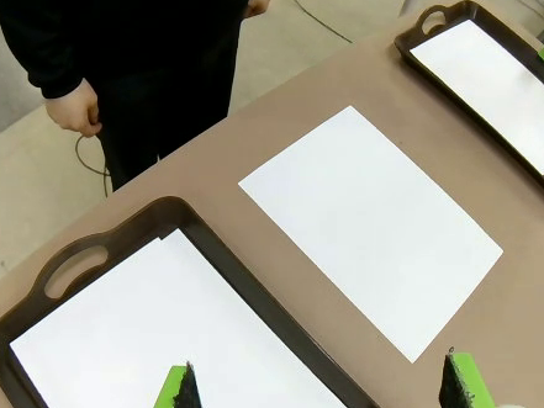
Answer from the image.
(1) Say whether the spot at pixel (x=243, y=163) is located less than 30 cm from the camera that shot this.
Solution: No
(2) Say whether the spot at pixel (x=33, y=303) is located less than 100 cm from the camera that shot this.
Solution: Yes
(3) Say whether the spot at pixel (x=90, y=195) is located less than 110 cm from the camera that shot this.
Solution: No
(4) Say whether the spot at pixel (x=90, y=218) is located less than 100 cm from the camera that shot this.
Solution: Yes
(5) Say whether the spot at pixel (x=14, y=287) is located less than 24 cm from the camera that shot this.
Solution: No
